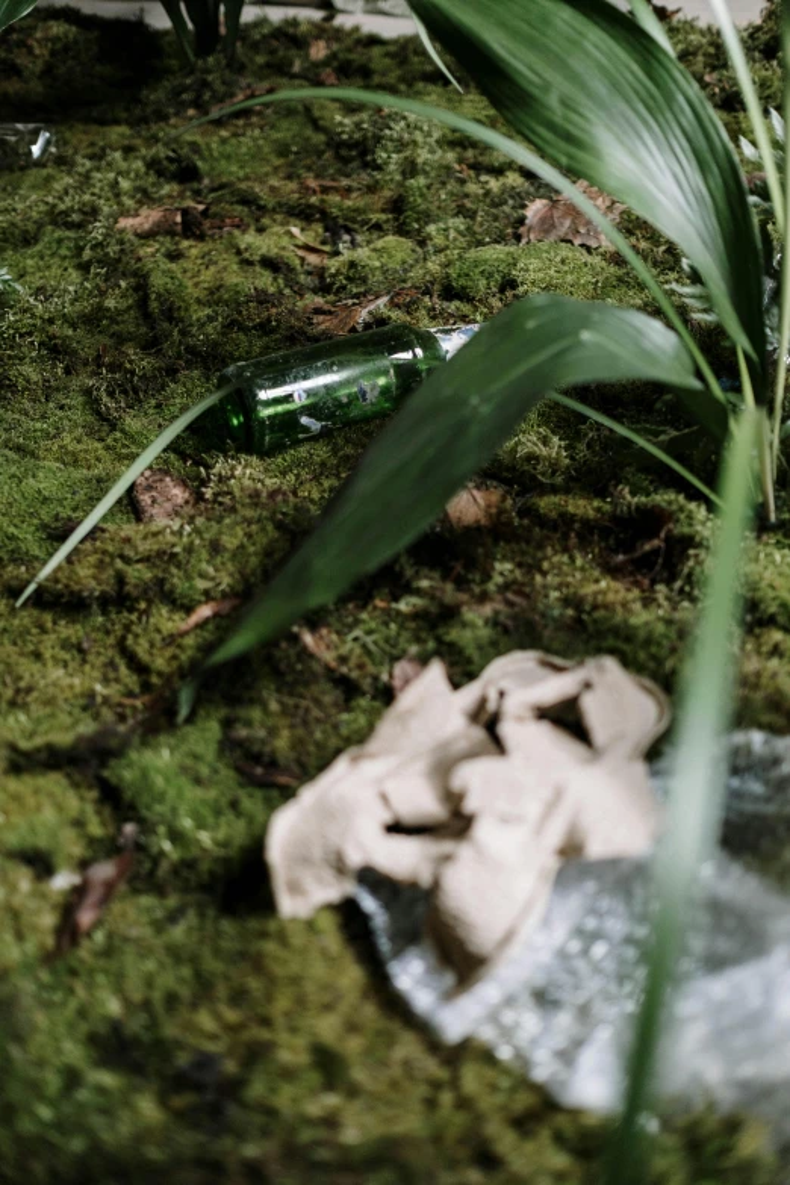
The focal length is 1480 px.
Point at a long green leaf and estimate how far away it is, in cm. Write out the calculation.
Pixel: (692, 786)
Edge pixels: (625, 1179), (752, 410)
Size in the image = sqrt((752 - 625)^2 + (1179 - 410)^2) = 779 px
Physical size ≈ 31.8 cm
Depth = focal length * physical size / size in the image = 1480 * 31.8 / 779 = 60.4 cm
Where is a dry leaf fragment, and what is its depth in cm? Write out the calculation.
Pixel: (94, 893)
Edge pixels: (53, 957), (136, 828)
Size in the image = sqrt((136 - 53)^2 + (957 - 828)^2) = 153 px
Physical size ≈ 8.1 cm
Depth = focal length * physical size / size in the image = 1480 * 8.1 / 153 = 78.4 cm
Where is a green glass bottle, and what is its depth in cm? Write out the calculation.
Pixel: (332, 383)
Edge pixels: (226, 419), (477, 326)
Size in the image = sqrt((477 - 226)^2 + (419 - 326)^2) = 268 px
Physical size ≈ 20.0 cm
Depth = focal length * physical size / size in the image = 1480 * 20.0 / 268 = 110.4 cm
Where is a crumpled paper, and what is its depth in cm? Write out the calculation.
Pixel: (480, 799)
Edge pixels: (274, 890), (668, 715)
Size in the image = sqrt((668 - 274)^2 + (890 - 715)^2) = 431 px
Physical size ≈ 22.3 cm
Depth = focal length * physical size / size in the image = 1480 * 22.3 / 431 = 76.6 cm
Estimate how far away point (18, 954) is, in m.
0.757
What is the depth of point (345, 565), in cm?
75.4
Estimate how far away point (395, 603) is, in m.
0.942
